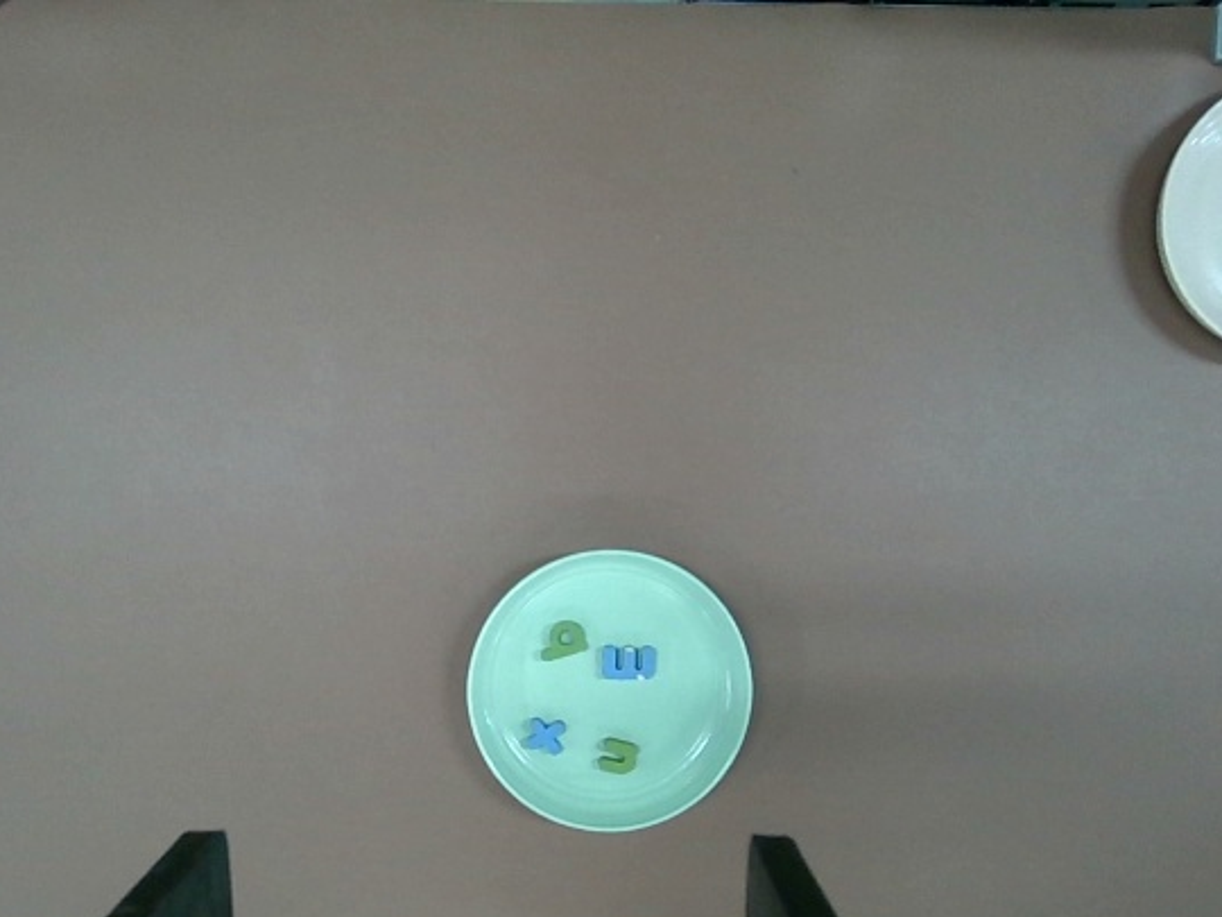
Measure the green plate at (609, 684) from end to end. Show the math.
Actual size ~ 19.7 cm
Edges: (469, 690), (750, 690)
Size in pixels = 750 - 469 = 281 px
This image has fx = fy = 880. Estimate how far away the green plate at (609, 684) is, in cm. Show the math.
Distance = focal length * actual size / size in pixels = 880 * 19.7 / 281 = 61.7 cm
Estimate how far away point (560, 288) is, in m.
0.629
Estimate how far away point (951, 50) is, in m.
0.627
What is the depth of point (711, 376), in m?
0.633
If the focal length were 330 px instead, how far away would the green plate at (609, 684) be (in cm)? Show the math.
Distance = focal length * actual size / size in pixels = 330 * 19.7 / 281 = 23.1 cm
